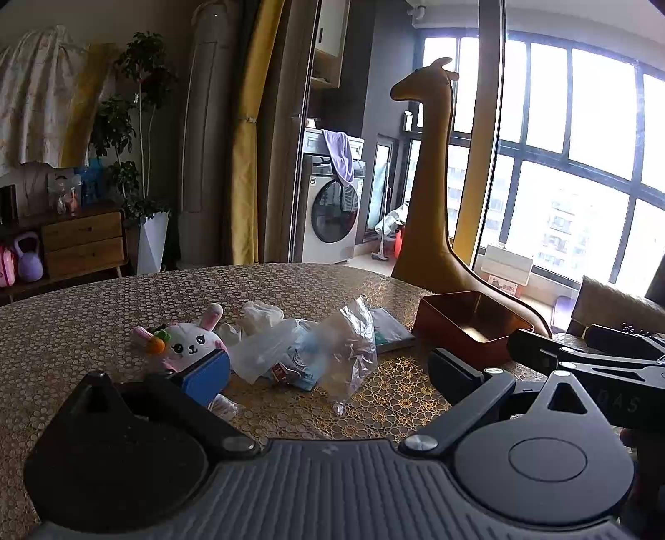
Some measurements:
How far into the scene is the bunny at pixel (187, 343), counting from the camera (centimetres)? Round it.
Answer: About 34 centimetres from the camera.
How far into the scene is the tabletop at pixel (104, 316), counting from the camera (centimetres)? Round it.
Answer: About 49 centimetres from the camera.
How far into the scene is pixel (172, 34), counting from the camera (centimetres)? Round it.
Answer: About 133 centimetres from the camera.
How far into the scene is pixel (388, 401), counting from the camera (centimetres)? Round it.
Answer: About 40 centimetres from the camera.
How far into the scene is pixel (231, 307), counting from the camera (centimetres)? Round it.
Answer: About 60 centimetres from the camera.
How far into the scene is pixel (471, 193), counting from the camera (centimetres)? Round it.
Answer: About 113 centimetres from the camera.
